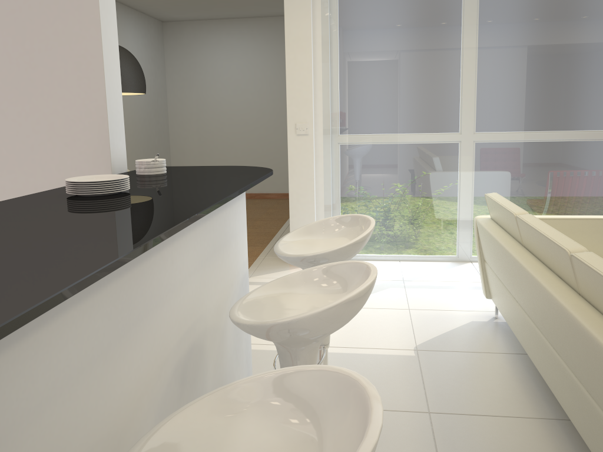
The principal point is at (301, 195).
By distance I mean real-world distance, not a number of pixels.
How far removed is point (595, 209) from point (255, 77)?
6.01 metres

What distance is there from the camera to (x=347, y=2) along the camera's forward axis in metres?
4.96

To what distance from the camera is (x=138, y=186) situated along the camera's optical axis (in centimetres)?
200

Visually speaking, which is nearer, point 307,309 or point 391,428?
point 307,309

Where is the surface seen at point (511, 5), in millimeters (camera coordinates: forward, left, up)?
(4779, -1925, 1740)

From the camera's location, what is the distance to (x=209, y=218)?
184 cm

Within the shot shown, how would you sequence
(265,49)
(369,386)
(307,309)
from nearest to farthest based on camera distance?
(369,386), (307,309), (265,49)

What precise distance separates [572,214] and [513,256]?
2765mm

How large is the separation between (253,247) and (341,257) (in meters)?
3.94

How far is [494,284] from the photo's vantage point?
3377mm

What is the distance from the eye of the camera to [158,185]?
2000 millimetres

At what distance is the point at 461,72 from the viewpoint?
492cm

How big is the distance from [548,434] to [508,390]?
1.28 feet

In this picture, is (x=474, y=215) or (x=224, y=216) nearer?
(x=224, y=216)

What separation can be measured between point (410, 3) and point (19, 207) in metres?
4.24

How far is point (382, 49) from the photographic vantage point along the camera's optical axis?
16.4 feet

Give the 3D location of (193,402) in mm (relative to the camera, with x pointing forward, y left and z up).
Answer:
(1013, 210, -403)

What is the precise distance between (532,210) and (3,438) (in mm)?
5008

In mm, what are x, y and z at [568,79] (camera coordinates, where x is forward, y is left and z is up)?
(4810, -2464, 1066)

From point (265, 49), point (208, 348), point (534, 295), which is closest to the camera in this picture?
point (208, 348)

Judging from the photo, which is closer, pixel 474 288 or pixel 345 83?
pixel 474 288

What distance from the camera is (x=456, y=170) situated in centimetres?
507

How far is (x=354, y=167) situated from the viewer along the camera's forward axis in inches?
204
